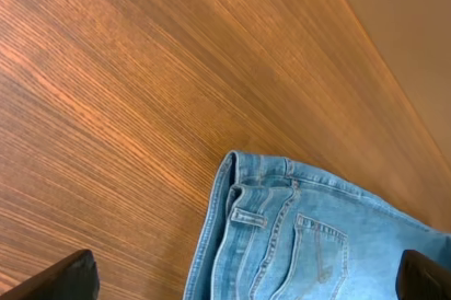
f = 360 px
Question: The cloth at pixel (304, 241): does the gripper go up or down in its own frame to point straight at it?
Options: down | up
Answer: down

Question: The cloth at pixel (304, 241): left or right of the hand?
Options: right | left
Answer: right

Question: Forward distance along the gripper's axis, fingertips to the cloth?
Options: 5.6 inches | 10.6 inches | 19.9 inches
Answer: 10.6 inches

